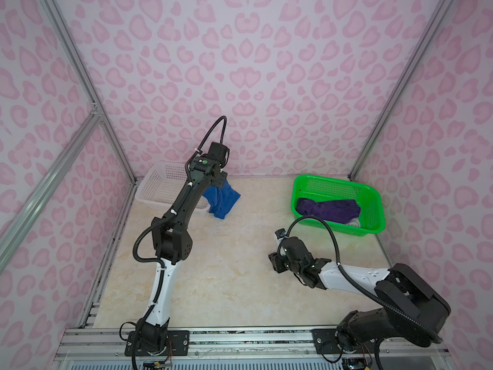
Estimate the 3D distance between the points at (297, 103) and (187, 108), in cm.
46.4
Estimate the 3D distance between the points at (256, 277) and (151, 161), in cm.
76.9
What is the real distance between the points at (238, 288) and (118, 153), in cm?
83.3
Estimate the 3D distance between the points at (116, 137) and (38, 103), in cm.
37.5
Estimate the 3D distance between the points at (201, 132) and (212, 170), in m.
0.428
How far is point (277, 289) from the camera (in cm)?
86.0
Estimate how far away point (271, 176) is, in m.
1.258
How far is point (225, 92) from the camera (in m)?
0.933
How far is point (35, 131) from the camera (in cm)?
67.4
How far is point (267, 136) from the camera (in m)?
1.083
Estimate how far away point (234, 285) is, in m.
0.876
